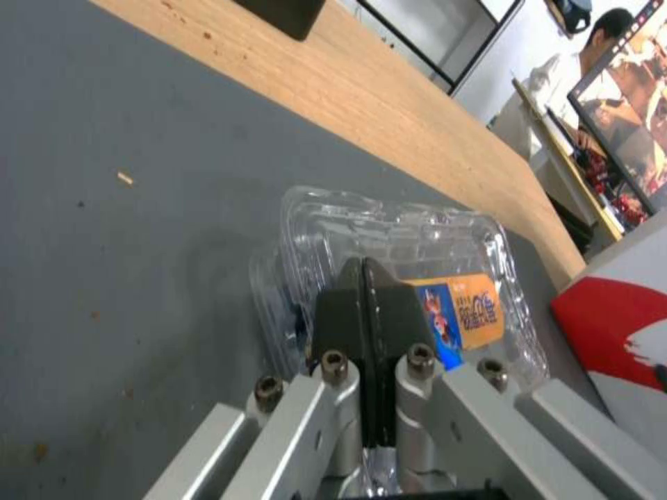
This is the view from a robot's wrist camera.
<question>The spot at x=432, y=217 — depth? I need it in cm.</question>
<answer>about 25.9 centimetres</answer>
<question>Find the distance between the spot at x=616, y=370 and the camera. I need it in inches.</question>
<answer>about 13.8 inches</answer>
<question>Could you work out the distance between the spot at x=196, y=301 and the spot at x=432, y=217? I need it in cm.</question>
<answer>about 18.0 centimetres</answer>
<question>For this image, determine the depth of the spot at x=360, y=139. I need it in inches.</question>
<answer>about 12.5 inches</answer>
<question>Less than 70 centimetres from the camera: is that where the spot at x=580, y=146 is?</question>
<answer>no</answer>
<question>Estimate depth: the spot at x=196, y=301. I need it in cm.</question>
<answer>about 14.7 centimetres</answer>
